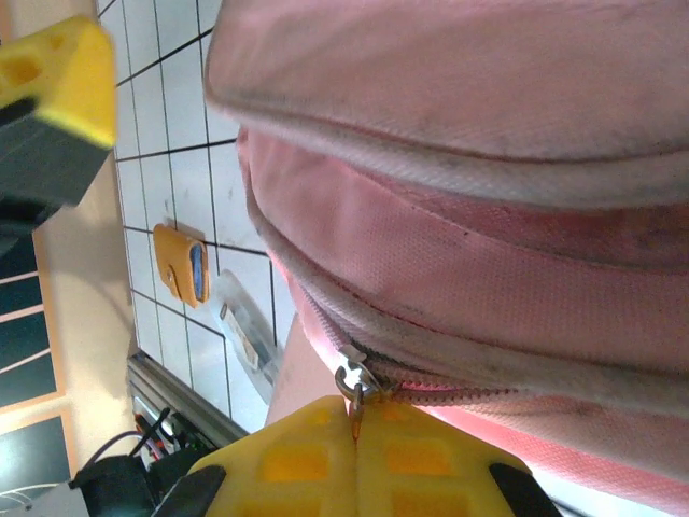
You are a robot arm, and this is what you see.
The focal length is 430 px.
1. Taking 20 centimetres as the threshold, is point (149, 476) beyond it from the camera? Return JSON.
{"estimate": true}
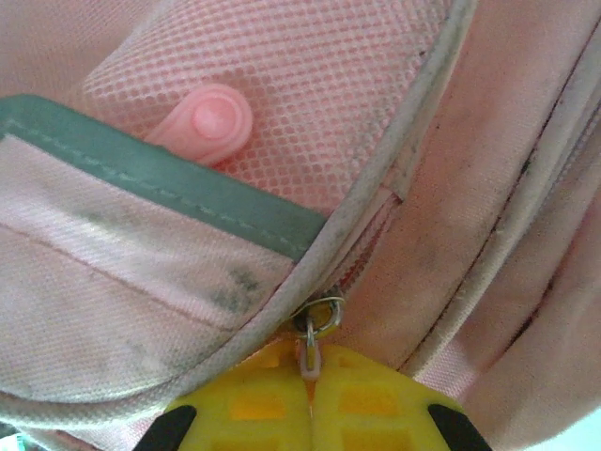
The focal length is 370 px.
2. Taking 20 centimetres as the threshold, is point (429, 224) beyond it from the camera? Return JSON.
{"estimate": false}
